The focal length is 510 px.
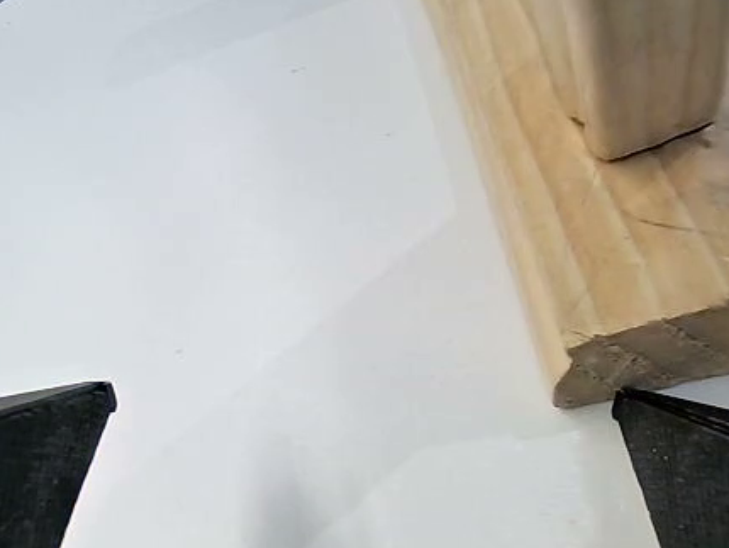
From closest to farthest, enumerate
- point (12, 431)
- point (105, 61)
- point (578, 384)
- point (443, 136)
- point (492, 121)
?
point (12, 431) < point (578, 384) < point (492, 121) < point (443, 136) < point (105, 61)

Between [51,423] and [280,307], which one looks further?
[280,307]

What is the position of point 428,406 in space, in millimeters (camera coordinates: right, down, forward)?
(14, 28, 107)

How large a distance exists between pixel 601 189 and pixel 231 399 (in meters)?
0.09

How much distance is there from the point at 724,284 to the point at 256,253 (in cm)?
11.4

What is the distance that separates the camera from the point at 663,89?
0.09 m

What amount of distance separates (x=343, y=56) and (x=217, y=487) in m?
0.15

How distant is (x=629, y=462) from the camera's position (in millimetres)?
88

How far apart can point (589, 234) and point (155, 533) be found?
0.11 metres

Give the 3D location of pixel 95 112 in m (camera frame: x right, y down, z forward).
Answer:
(-0.115, -0.067, 0.239)

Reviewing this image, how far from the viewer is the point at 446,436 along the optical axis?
0.335 ft

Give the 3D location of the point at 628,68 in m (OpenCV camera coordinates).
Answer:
(0.040, -0.031, 0.084)

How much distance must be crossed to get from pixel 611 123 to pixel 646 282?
28 millimetres

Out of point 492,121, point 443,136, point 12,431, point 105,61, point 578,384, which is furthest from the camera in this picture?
point 105,61

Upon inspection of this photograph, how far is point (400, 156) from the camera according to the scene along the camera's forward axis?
15.4 centimetres

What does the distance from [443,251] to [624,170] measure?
46 millimetres

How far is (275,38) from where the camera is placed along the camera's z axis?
0.717 ft

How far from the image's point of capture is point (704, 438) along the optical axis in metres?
0.07

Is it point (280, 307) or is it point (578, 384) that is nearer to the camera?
point (578, 384)

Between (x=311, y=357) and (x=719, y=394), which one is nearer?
(x=719, y=394)

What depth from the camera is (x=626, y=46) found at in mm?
81

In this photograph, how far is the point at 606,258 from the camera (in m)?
0.09

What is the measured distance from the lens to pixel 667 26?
3.12 inches
